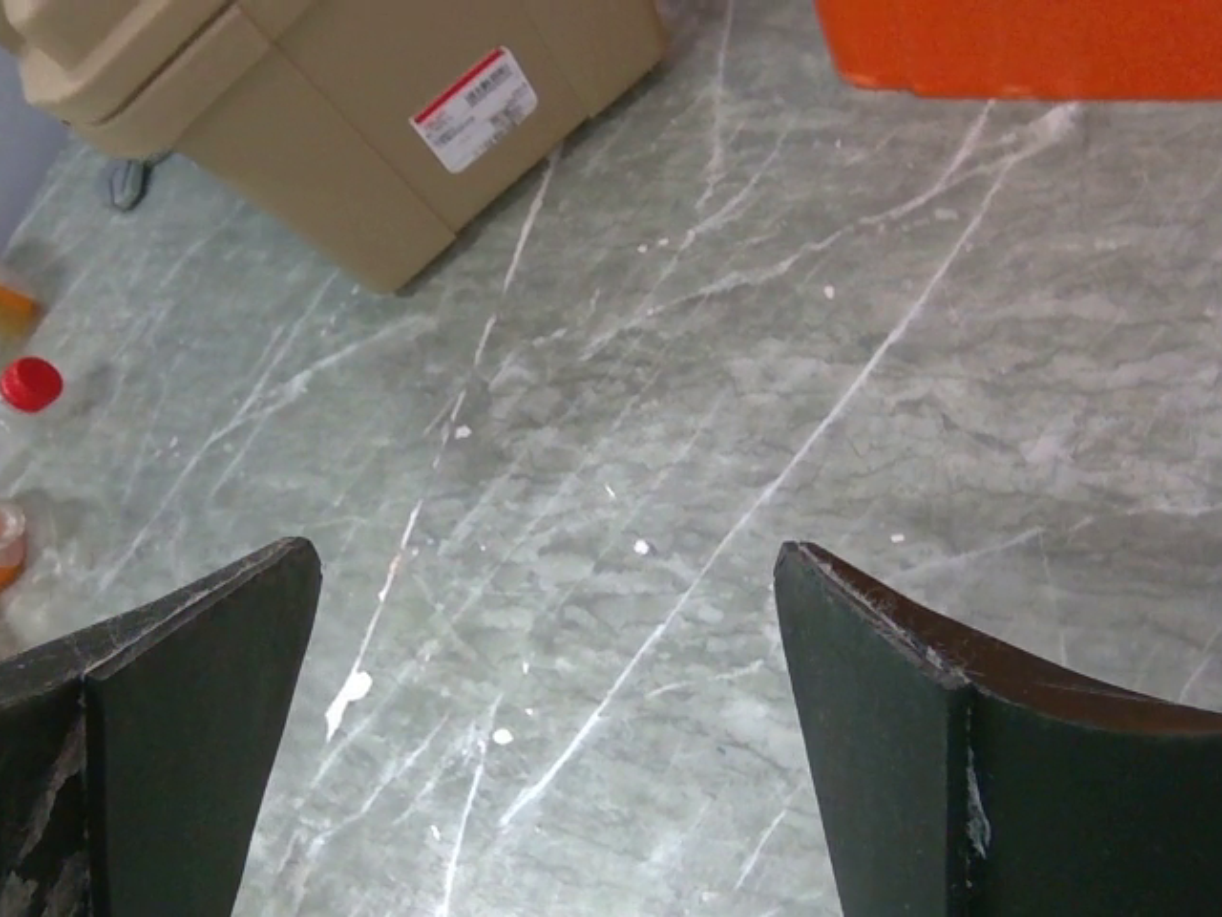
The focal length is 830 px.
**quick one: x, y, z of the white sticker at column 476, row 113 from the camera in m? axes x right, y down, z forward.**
(-0.047, -0.158, 0.384)

